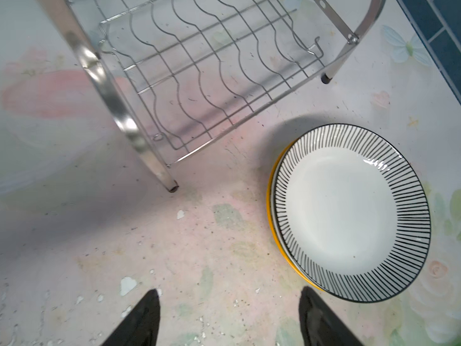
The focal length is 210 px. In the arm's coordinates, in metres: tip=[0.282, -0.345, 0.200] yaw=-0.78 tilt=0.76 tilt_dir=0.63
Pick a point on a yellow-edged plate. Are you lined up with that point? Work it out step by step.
Yellow-edged plate: pixel (271, 197)
Spot straight below the gripper: (208, 254)
Error right in the image ≈ 0.072 m
Error up in the image ≈ 0.063 m
Image right, in the arm's axes = (cos(yaw), sin(yaw)) = (cos(-0.78), sin(-0.78)) = (0.711, -0.703)
Image up, in the arm's axes = (-sin(yaw), cos(yaw)) = (0.703, 0.711)
Move = error right · image right + error up · image up = 0.072 · (0.711, -0.703) + 0.063 · (0.703, 0.711) = (0.095, -0.006) m
New position = tip + move = (0.282, -0.345) + (0.095, -0.006) = (0.377, -0.351) m
Distance to move = √(0.095² + (-0.006)²) = 0.095 m
Lined up (within 0.02 m)? 0.095 ≥ 0.02, so no
